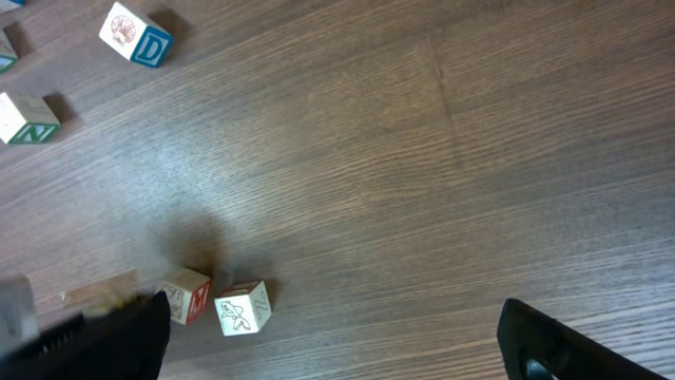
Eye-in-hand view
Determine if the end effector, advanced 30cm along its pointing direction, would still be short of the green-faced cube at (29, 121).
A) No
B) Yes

A)

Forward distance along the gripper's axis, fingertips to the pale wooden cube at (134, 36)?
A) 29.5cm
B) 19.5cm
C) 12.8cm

B)

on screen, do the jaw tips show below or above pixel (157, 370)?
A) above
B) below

A)

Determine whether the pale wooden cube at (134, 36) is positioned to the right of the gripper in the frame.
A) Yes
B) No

B)

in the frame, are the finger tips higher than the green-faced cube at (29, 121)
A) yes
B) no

B)

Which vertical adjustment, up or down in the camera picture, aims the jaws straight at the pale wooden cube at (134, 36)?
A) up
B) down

A)

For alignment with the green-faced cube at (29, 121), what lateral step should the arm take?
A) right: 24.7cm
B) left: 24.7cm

B)

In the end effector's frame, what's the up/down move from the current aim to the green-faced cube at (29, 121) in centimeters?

Up: 0.7cm.

